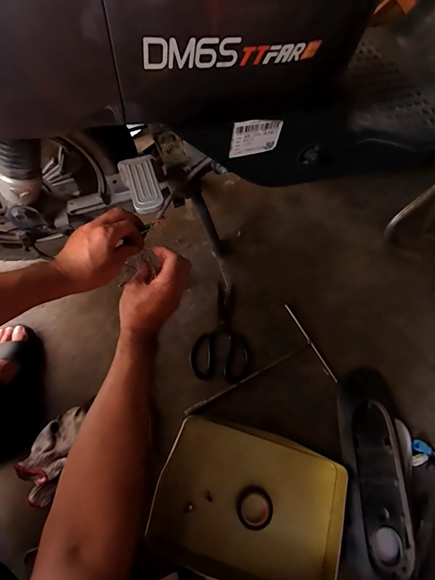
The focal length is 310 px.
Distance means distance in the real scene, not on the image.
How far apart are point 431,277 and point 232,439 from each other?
607 mm

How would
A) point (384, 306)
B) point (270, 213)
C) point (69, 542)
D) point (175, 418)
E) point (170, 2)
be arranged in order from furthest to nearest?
point (270, 213)
point (384, 306)
point (175, 418)
point (170, 2)
point (69, 542)

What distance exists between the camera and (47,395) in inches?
25.03

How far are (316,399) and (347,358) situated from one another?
0.114 meters

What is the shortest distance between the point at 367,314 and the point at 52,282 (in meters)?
0.648

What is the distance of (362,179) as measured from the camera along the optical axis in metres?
0.886

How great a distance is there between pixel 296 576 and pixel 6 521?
1.679ft

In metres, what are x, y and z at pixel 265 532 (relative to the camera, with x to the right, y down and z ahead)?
(0.089, 0.444, 0.574)

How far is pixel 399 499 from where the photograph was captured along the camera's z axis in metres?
0.559

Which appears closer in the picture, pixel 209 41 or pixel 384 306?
pixel 209 41

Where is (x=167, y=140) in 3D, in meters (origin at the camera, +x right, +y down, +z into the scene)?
(-0.091, -0.275, 0.575)

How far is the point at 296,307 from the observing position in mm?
733

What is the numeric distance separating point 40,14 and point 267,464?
77.1cm

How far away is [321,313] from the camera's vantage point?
2.389 ft

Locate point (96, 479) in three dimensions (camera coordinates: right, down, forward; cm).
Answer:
(-12.3, 19.2, 32.3)

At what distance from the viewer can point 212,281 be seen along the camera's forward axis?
75.1 centimetres

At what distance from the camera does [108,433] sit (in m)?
0.352

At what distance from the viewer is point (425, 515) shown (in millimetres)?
586

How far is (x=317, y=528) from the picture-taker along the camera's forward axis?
1.845 feet

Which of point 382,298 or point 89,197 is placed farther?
point 382,298

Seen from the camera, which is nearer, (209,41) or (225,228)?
(209,41)

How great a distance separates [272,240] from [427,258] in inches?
15.40

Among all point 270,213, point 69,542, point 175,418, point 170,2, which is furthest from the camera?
point 270,213
